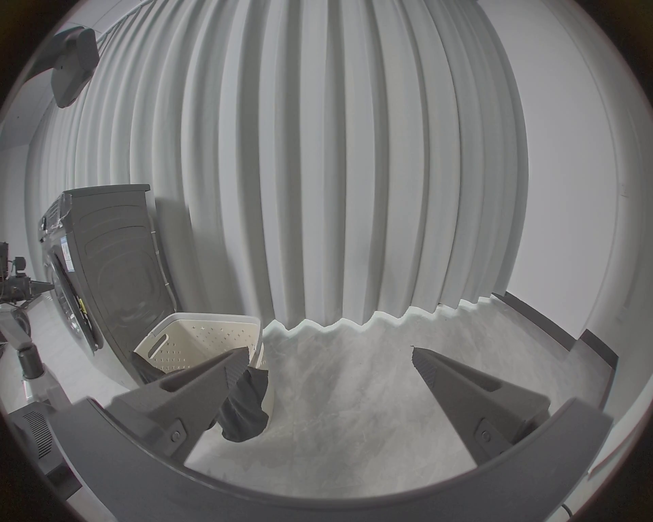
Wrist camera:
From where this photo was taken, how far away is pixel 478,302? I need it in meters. roughly 1.092 meters
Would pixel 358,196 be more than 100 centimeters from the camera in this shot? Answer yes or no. no
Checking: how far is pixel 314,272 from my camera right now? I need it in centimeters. roughly 87.3 centimeters
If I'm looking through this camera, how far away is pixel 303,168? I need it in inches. roughly 29.0 inches
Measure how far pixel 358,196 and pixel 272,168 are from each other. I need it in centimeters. roughly 39.3 centimeters
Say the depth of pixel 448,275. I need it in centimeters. roughly 96.4 centimeters
